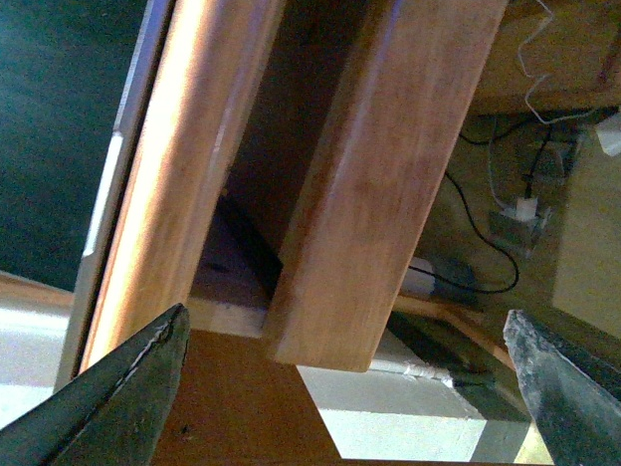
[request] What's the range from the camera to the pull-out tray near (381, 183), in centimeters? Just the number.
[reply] 14.0
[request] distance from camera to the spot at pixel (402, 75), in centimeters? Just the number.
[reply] 13.3
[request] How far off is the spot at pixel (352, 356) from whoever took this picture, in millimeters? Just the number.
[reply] 156
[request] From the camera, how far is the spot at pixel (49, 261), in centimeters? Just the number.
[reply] 34.4
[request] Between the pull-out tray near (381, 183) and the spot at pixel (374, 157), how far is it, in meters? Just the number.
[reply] 0.010
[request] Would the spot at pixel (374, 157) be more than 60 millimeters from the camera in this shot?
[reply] Yes.
